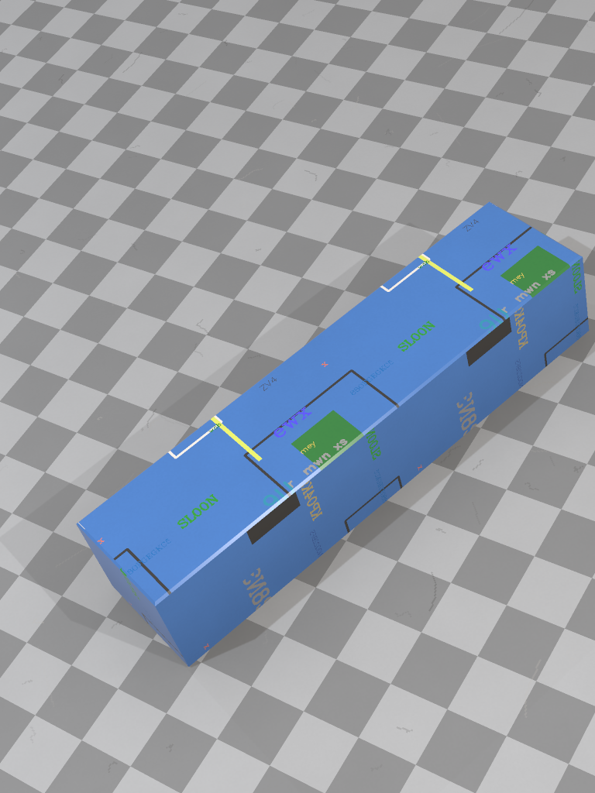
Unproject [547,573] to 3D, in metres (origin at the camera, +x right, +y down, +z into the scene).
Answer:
(0.079, 0.056, 0.450)

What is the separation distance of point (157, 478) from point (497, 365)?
0.397ft

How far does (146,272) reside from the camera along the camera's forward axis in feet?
1.90

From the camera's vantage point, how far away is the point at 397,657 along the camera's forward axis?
0.44 m

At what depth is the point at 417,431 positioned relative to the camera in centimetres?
47.0

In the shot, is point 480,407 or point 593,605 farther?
point 480,407

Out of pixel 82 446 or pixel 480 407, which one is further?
pixel 82 446

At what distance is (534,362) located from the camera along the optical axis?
49.5cm

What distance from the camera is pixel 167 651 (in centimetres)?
46.2

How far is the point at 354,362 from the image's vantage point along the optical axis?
18.54 inches

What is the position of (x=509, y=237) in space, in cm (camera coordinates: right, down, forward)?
(7.3, -5.5, 49.2)

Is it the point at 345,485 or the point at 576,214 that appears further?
the point at 576,214

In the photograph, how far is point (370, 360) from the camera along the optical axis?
47.0 cm

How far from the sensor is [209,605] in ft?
1.46

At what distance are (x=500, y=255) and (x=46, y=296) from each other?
0.646 feet

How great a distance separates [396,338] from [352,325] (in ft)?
0.06

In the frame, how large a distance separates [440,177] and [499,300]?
11.7 centimetres
